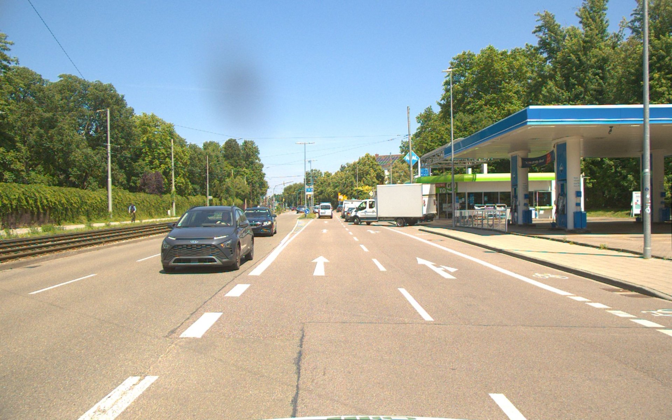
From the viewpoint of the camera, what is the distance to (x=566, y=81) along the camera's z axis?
59.3m

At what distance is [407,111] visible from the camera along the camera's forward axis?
5655 cm

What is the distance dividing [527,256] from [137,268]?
1159 cm

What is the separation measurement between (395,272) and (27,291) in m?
7.53

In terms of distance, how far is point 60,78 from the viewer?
66.7m

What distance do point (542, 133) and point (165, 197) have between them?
5929cm

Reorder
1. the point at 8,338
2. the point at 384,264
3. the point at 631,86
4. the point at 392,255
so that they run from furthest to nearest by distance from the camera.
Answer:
1. the point at 631,86
2. the point at 392,255
3. the point at 384,264
4. the point at 8,338

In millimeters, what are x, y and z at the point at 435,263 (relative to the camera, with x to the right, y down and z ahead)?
(2578, 1498, 15541)

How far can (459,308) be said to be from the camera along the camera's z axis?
873 centimetres

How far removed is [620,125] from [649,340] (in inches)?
844

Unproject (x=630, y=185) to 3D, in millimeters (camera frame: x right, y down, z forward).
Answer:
(27718, -1942, 54185)

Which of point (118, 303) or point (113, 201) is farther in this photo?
point (113, 201)

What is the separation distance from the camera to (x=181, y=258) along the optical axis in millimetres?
12839

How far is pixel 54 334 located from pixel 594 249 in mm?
15938

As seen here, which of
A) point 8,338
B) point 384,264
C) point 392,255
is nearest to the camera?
point 8,338

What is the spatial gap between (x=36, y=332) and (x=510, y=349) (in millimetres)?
5675

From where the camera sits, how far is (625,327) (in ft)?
24.6

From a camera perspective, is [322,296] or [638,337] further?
[322,296]

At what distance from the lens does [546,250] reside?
18.7 meters

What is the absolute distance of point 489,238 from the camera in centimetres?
2510

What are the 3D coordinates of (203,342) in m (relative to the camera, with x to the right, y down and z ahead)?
(-1.53, 1.44, 6.28)

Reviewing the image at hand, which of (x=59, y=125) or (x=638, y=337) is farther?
(x=59, y=125)

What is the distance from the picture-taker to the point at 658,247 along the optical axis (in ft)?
61.1
